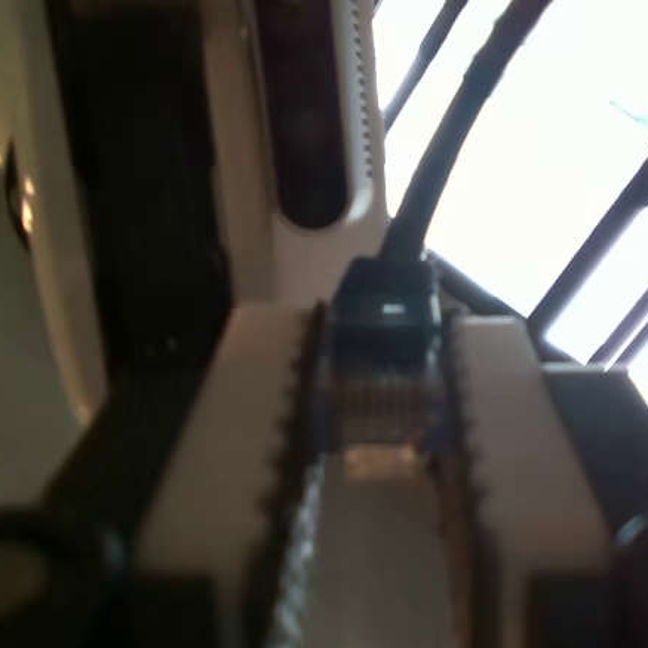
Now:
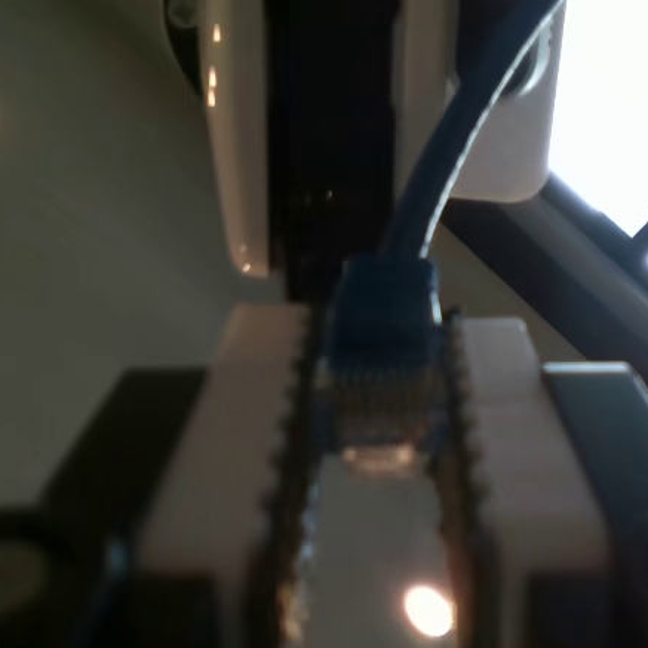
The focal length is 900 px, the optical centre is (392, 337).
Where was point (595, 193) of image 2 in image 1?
[490, 275]
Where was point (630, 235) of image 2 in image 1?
[525, 315]
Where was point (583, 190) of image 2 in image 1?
[478, 273]
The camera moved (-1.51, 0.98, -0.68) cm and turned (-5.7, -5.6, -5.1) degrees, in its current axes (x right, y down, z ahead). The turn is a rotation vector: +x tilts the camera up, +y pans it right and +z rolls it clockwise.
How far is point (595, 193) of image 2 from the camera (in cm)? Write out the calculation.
Same point in image 1: (490, 275)
Lens distortion: small
With the camera's turn undone = (490, 275) rotated by (5.7, 5.6, 5.1) degrees = (591, 196)
Shift in x = 591 - 595 = -4 px, too small to triangulate
Estimated depth ≈ 330.1 cm
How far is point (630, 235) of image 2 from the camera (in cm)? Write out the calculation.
Same point in image 1: (525, 315)
Lens distortion: small
With the camera's turn undone = (525, 315) rotated by (5.7, 5.6, 5.1) degrees = (623, 240)
Shift in x = 623 - 630 = -7 px, too small to triangulate
Estimated depth ≈ 326.5 cm
